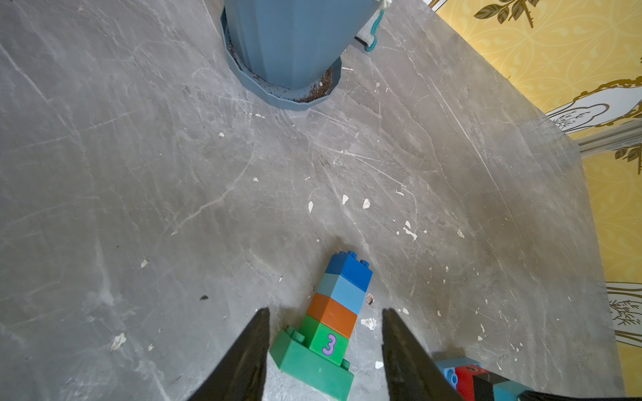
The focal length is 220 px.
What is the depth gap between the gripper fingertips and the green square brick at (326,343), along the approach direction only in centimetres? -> 4.5
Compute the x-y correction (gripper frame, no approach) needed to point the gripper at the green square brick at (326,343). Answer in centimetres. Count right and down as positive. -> +0.3, +8.9
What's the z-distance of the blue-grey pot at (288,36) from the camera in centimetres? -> 17.1
